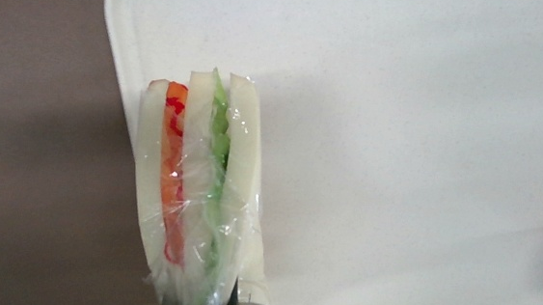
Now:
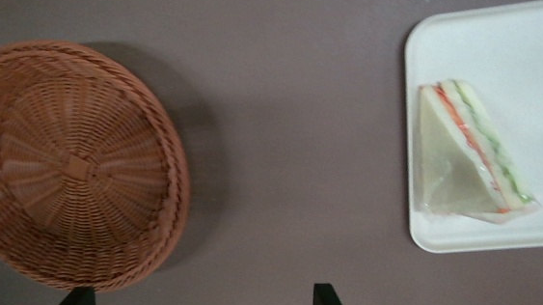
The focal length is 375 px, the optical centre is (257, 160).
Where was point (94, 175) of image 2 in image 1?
out of view
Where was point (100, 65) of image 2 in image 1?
out of view
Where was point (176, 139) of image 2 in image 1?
out of view
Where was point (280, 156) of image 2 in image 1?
out of view
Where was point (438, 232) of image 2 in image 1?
out of view
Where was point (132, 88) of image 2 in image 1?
out of view
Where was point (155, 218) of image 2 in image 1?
out of view
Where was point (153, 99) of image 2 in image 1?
out of view
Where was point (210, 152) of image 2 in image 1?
out of view
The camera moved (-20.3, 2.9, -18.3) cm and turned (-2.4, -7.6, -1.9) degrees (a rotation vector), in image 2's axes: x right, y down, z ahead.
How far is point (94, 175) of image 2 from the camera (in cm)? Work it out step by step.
In image 1: out of view, so can't triangulate
Estimated depth: about 45.1 cm
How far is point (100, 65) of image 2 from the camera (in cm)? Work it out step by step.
In image 1: out of view, so can't triangulate
Estimated depth: about 37.5 cm
